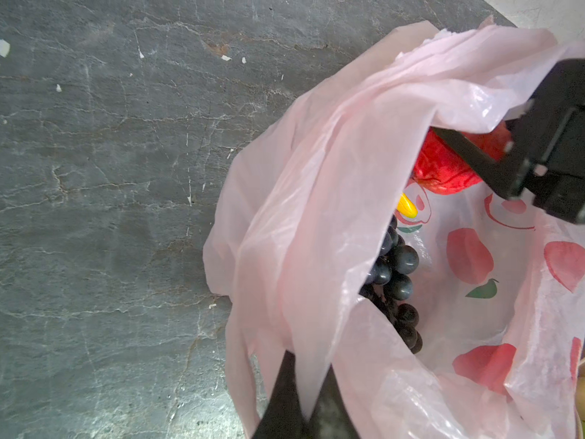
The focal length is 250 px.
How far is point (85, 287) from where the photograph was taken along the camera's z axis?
0.15 m

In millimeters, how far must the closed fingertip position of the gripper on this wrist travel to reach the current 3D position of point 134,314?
116

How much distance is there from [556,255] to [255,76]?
0.874ft

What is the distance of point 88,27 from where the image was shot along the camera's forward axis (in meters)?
0.17

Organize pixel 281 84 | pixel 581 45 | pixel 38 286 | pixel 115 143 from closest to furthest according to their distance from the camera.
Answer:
pixel 581 45, pixel 38 286, pixel 115 143, pixel 281 84

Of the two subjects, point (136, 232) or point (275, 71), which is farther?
point (275, 71)

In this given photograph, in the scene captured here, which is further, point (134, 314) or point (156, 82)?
point (156, 82)

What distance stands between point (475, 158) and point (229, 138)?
0.17m

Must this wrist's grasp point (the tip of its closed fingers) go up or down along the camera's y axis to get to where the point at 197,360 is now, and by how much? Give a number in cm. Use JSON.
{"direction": "down", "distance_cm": 3.6}

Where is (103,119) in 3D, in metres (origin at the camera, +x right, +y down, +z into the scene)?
(-0.123, -0.061, 0.166)

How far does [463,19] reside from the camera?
0.31 m

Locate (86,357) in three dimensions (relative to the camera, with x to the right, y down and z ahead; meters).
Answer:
(-0.114, 0.072, 0.147)

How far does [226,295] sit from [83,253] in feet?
0.28

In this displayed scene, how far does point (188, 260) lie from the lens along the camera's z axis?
0.17 metres

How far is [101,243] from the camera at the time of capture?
0.513ft

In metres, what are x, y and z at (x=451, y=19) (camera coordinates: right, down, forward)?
(0.213, -0.250, 0.306)

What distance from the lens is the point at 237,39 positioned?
0.20 metres

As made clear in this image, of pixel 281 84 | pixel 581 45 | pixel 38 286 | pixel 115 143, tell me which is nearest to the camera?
pixel 581 45

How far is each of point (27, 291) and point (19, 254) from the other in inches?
0.77

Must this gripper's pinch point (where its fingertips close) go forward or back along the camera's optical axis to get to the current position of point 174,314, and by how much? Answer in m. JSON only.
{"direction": "forward", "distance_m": 0.066}

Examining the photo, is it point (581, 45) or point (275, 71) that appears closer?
point (581, 45)

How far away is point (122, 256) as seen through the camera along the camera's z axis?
0.16 metres

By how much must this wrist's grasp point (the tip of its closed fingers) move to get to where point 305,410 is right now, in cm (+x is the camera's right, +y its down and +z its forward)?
(-0.1, 0.1, -2.8)

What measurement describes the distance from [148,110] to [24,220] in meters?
0.09

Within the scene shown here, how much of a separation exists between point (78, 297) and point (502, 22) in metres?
0.58

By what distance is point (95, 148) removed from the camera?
163 mm

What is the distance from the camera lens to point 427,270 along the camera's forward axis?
22.8 centimetres
